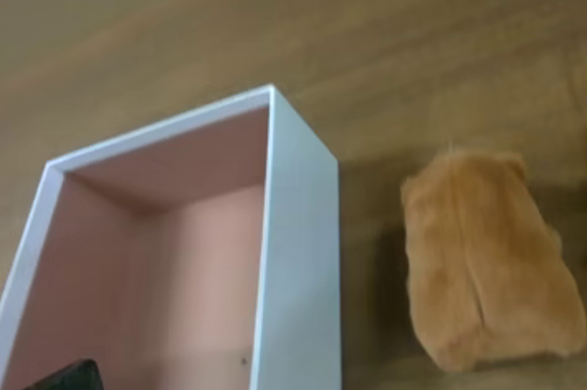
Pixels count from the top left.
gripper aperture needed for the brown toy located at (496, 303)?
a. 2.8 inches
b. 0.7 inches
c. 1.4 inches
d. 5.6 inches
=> a.
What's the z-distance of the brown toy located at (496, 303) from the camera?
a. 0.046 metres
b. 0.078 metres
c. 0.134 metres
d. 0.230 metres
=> d.
